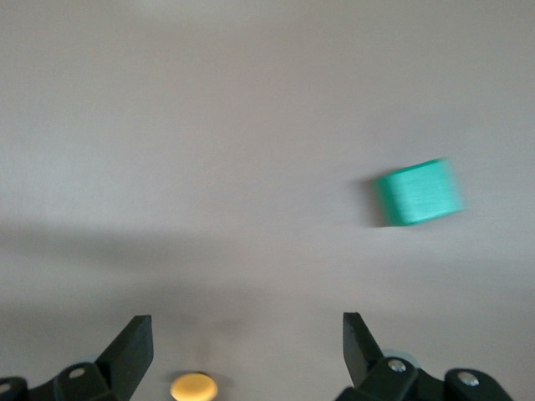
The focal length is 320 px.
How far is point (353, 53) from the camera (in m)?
0.339
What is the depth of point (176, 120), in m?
0.334
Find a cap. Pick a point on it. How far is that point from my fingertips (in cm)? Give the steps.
Where the fingertips would meet: pixel (248, 319), depth ≈ 16.4 cm
Cap: pixel (193, 386), depth ≈ 30.2 cm
Ahead = object depth − fingertip depth = 30.2 − 16.4 = 13.8 cm
Right of the fingertips ≈ -6.1 cm
Down from the fingertips ≈ 11.4 cm
Total distance = √(ahead² + right² + down²) = √(13.8² + (-6.1)² + 11.4²) = 18.9 cm
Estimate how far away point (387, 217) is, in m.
0.321
